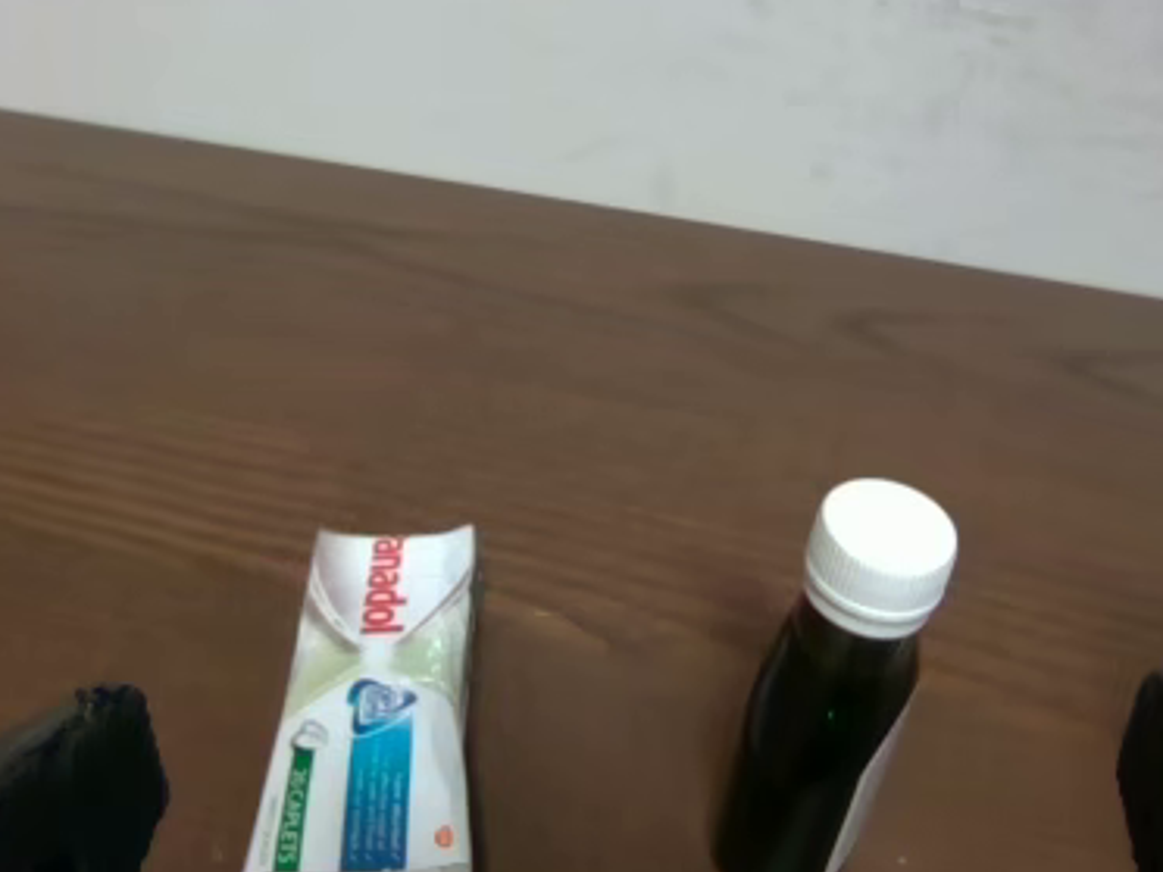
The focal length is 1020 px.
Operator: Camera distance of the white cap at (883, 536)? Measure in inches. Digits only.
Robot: 8
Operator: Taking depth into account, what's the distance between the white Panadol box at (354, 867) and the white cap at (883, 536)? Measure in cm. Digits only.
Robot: 14
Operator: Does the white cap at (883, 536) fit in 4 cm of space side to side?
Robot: yep
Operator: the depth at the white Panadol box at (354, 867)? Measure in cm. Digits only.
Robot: 22
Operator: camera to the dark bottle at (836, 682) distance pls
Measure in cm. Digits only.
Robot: 22
